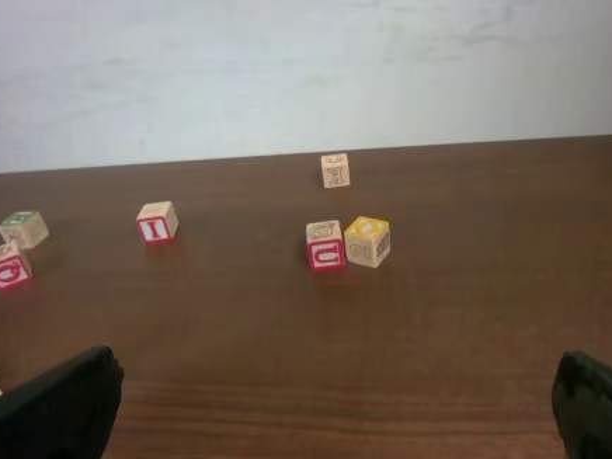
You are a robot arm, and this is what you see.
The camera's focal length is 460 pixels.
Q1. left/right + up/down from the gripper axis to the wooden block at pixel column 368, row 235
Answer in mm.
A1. Go 27 mm right and 114 mm down.

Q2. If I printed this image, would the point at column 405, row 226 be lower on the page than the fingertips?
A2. No.

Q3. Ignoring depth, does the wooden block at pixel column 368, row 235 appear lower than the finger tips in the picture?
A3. No.

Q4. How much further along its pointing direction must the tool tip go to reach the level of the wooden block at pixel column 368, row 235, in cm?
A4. Approximately 27.2 cm.

